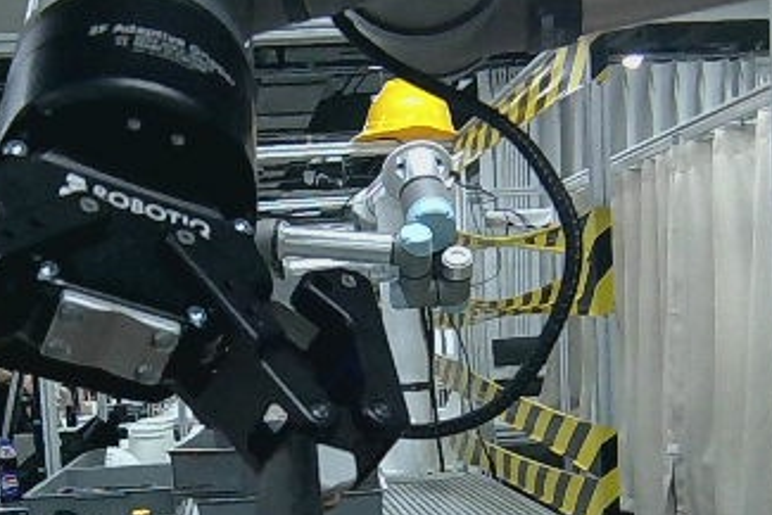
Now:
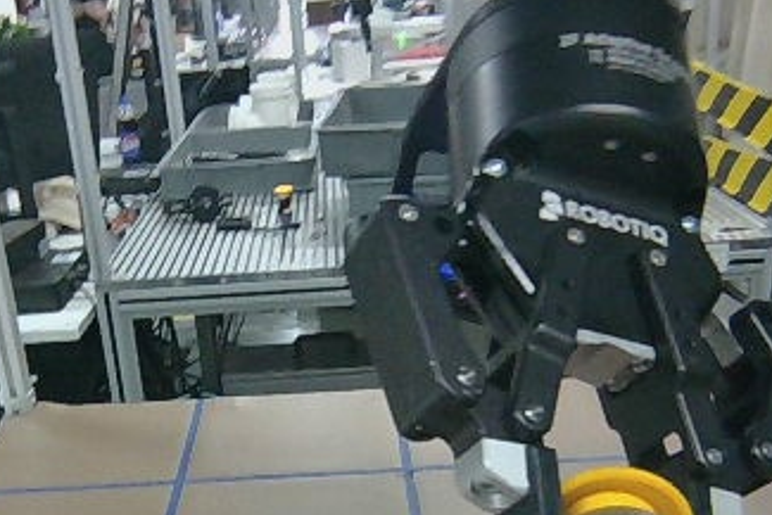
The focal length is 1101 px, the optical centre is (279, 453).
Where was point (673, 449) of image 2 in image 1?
moved
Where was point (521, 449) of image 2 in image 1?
moved
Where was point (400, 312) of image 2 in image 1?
moved
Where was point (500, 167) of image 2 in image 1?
moved
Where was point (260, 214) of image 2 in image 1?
out of view
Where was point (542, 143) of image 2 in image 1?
moved
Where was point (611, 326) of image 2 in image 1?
moved
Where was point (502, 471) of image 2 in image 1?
moved
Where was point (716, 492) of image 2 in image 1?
moved
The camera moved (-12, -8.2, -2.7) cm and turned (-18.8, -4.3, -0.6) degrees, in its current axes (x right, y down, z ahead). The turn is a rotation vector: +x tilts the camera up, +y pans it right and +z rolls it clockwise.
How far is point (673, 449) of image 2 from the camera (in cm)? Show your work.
Same point in image 1: it moved, so can't triangulate
Depth ≈ 33.4 cm
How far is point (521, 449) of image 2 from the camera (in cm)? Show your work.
Same point in image 1: it moved, so can't triangulate
Depth ≈ 28.5 cm
